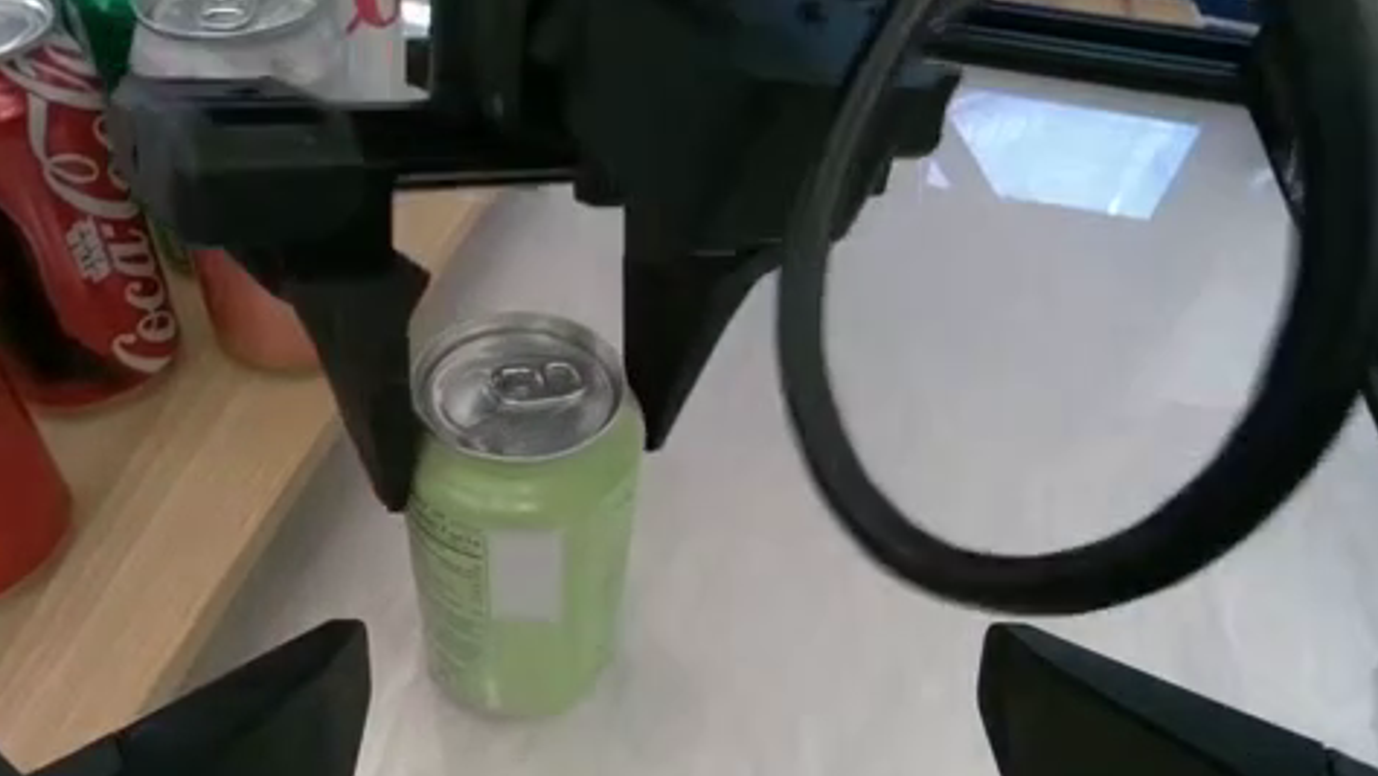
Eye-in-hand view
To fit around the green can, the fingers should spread 2.3 inches.
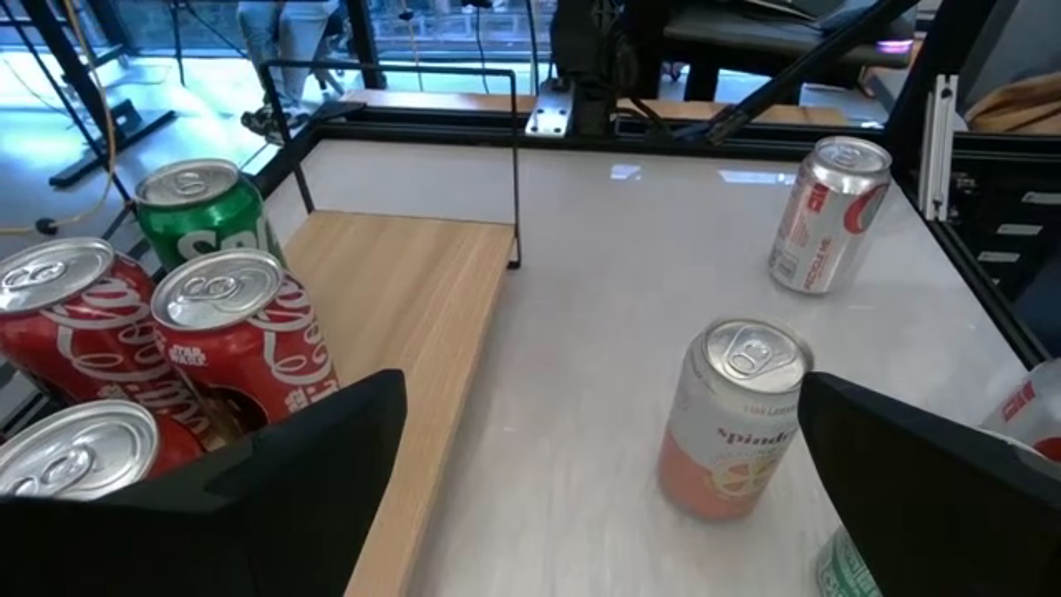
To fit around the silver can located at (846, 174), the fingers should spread 2.5 inches.
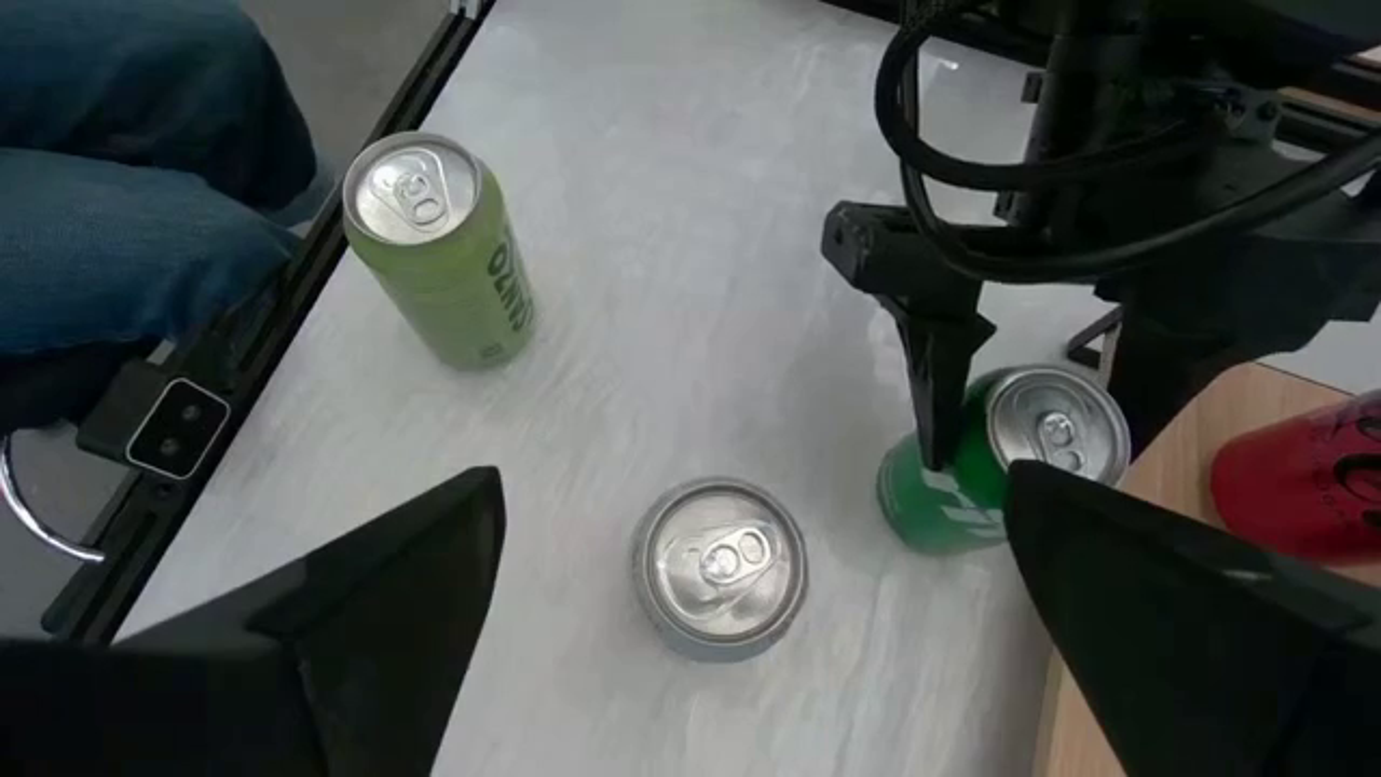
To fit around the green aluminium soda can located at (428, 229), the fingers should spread 2.5 inches.
